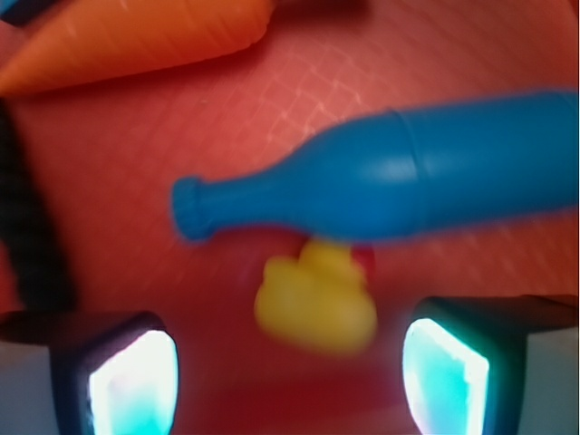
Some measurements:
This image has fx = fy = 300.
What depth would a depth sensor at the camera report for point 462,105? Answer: 6.7 cm.
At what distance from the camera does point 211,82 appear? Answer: 9.3 cm.
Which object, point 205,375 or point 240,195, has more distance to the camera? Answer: Point 205,375.
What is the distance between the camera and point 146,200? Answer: 9.6 cm.
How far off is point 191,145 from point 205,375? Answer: 7.5 cm.
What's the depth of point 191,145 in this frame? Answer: 9.4 cm.
